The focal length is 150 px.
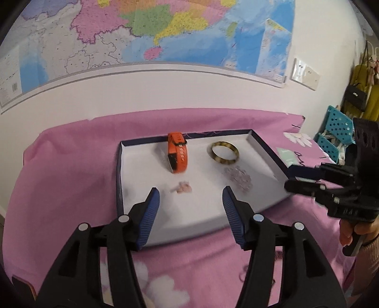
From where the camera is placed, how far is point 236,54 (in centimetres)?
28.6

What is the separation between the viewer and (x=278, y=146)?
34.1cm

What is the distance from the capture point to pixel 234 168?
0.268 metres

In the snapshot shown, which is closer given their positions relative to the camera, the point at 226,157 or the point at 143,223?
the point at 143,223

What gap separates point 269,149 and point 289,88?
320 mm

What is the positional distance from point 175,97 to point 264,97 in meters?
0.290

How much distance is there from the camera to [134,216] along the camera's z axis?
0.080 metres

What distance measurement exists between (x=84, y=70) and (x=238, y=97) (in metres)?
0.391

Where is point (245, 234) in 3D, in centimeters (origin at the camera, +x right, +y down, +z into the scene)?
(3.0, 4.5, 6.7)

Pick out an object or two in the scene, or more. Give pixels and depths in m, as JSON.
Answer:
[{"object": "shallow white dark-rimmed tray", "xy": [265, 152], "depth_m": 0.298}]

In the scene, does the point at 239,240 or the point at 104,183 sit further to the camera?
the point at 104,183

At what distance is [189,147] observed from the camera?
0.293 metres

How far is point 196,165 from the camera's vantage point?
0.855ft

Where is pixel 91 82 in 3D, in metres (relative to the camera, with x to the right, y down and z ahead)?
(-0.210, -0.149, 0.229)

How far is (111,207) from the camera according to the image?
0.178 meters

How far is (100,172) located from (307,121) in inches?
35.55

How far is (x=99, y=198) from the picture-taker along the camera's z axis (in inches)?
7.22

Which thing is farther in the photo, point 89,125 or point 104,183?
point 89,125
